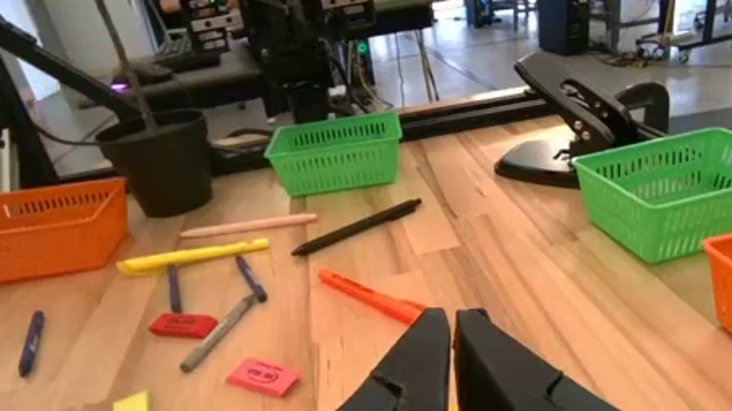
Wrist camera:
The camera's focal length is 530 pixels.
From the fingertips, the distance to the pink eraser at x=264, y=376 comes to 25.9cm.
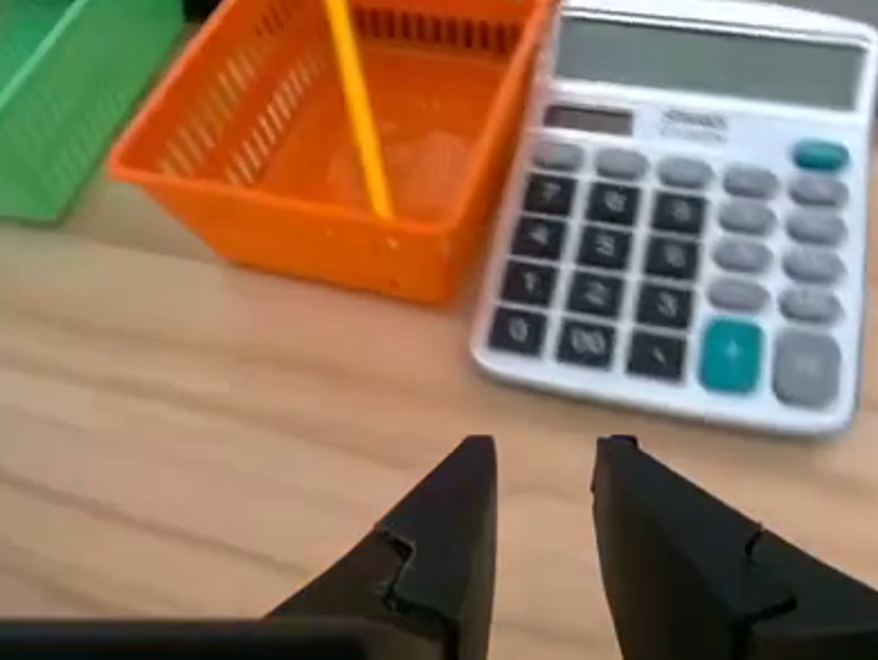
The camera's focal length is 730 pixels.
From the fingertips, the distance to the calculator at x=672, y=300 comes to 13.2cm.
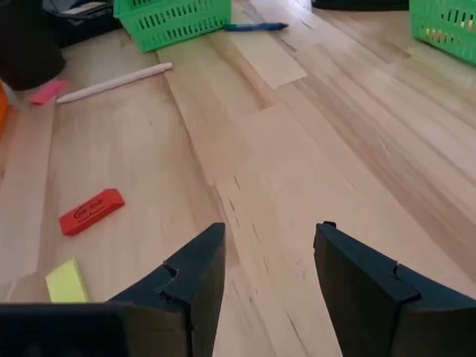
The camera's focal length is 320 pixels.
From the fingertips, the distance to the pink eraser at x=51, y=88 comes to 42.7cm.
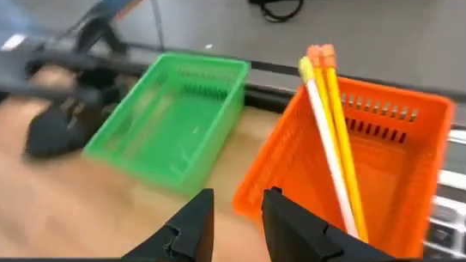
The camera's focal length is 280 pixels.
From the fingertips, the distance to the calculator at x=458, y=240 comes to 17.4cm.
